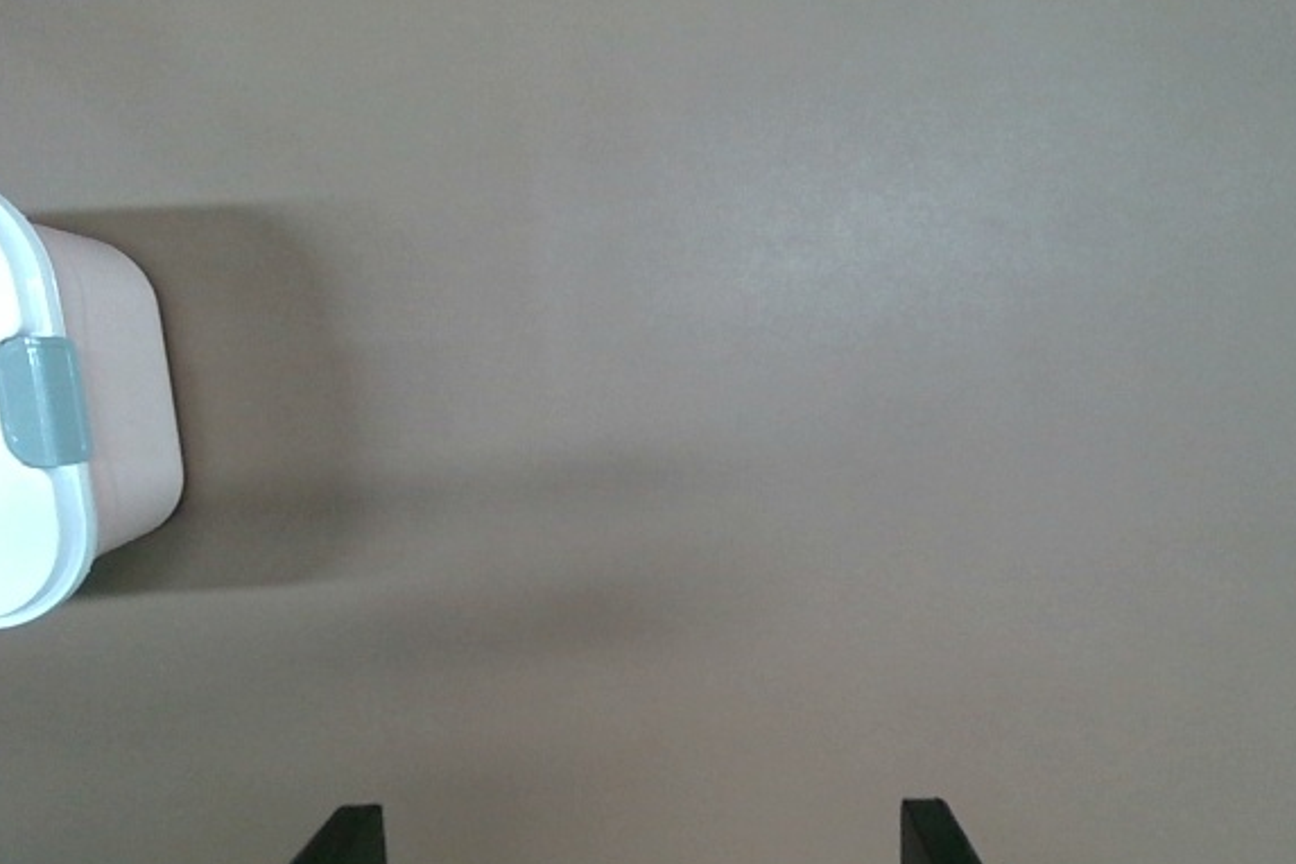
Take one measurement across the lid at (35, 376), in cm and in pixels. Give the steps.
Physical span ≈ 20.0 cm
Edge pixels: (35, 234), (35, 616)
Apparent span = 616 - 234 = 382 px
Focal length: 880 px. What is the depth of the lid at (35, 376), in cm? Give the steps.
Depth = focal length * physical span / apparent span = 880 * 20.0 / 382 = 46.1 cm
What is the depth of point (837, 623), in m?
0.61
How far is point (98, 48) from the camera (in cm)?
54.6
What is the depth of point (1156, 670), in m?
0.62
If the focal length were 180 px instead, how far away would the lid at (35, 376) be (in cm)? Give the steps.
Depth = focal length * physical span / apparent span = 180 * 20.0 / 382 = 9.4 cm
